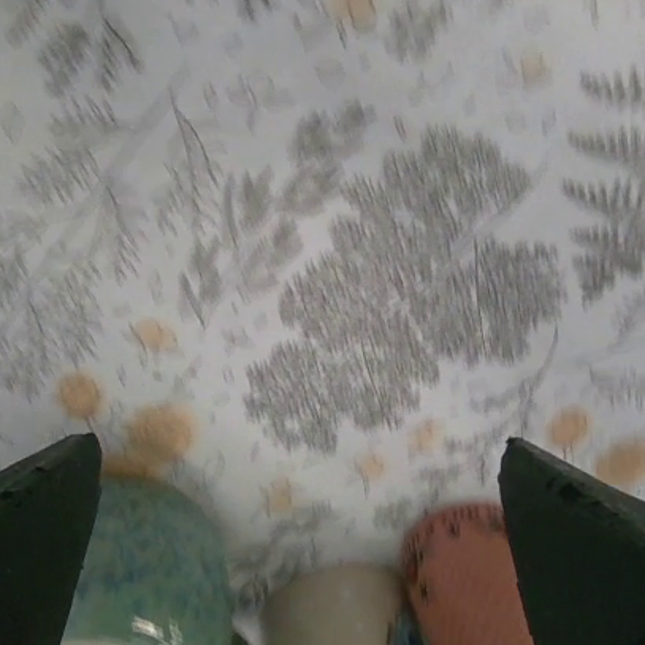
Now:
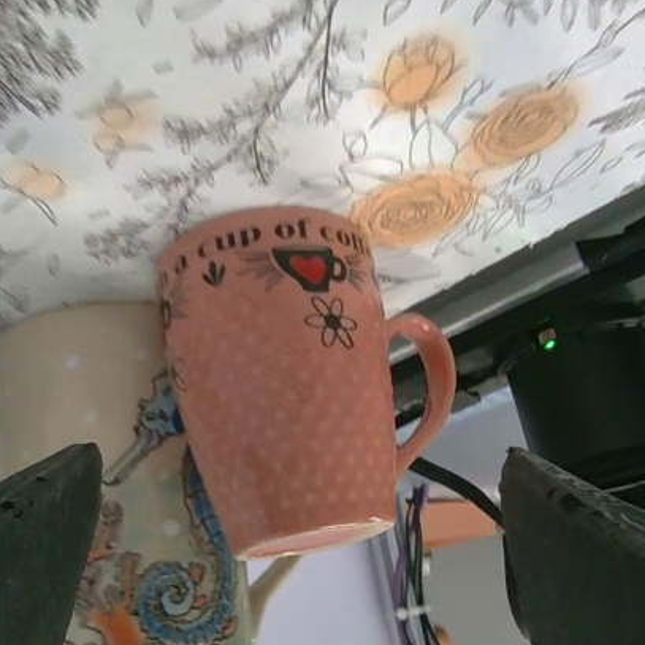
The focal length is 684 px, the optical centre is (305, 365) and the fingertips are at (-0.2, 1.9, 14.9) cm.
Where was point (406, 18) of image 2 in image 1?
[563, 398]
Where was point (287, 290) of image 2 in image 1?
[497, 543]
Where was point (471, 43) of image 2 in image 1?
[593, 414]
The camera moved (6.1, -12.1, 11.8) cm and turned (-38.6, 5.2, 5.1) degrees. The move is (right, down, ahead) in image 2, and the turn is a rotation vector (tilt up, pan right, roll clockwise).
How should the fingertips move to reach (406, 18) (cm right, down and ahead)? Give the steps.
In image 1: (563, 398)
Lens distortion: small
Corrected for the turn = (563, 398) rotated by (38.6, -5.2, -5.1) degrees = (523, -149)
Shift in y = -149 − 18 = -167 px
Pixels from centre = -149 − 365 = -514 px
Depth = (focal length × move down − pixels from centre × move ahead) / shift = (684 × (-12.1) − (-514) × 11.8) / (-167) = (-8276.4 − (-6065.2)) / (-167) = -2211.2 / (-167) = 13.2 cm
Right of the camera = (x − centre x) × depth / focal length = (406 − 305) × 13.2 / 684 = 1.9 cm
Down from the camera = (y − centre y) × depth / focal length = (18 − 365) × 13.2 / 684 = -6.7 cm
Offset = (right, down, depth) − fingertips = (1.9, -6.7, 13.2) − (-0.2, 1.9, 14.9) = (2.1, -8.6, -1.7) cm
If I closed now, would that point be between the fingertips? no
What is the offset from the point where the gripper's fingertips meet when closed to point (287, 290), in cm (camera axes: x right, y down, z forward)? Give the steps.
In image 1: (497, 543)
Lens distortion: small
Corrected for the turn = (497, 543) rotated by (38.6, -5.2, -5.1) degrees = (433, 45)
Shift in y = 45 − 290 = -245 px
Pixels from centre = 45 − 365 = -320 px
Depth = (focal length × move down − pixels from centre × move ahead) / shift = (684 × (-12.1) − (-320) × 11.8) / (-245) = (-8276.4 − (-3776)) / (-245) = -4500.4 / (-245) = 18.4 cm
Right of the camera = (x − centre x) × depth / focal length = (287 − 305) × 18.4 / 684 = -0.5 cm
Down from the camera = (y − centre y) × depth / focal length = (290 − 365) × 18.4 / 684 = -2.0 cm
Offset = (right, down, depth) − fingertips = (-0.5, -2.0, 18.4) − (-0.2, 1.9, 14.9) = (-0.3, -3.9, 3.5) cm
If I closed now, would that point be between the fingertips? no
